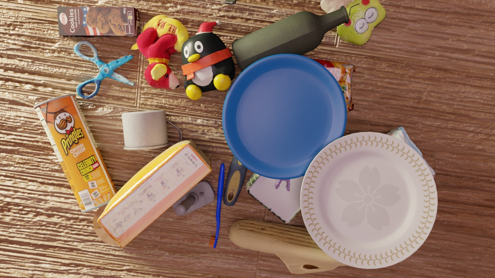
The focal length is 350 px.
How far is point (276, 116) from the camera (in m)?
0.63
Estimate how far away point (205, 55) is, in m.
0.59
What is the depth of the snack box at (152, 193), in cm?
64.3
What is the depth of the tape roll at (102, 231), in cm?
72.8
